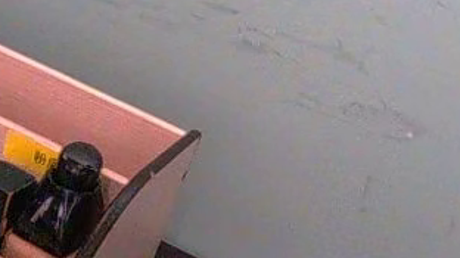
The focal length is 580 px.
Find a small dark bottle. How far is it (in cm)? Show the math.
Position in the image: (61, 213)
Endpoints: (40, 246), (99, 153)
Span in pixels = √((99 − 40)² + (246 − 153)²) = 110 px
Physical span ≈ 4.2 cm
Distance from the camera = focal length × physical span / span in pixels = 580 × 4.2 / 110 = 22.1 cm
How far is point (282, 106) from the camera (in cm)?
40.3
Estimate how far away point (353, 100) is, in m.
0.389
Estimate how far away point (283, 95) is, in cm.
40.0
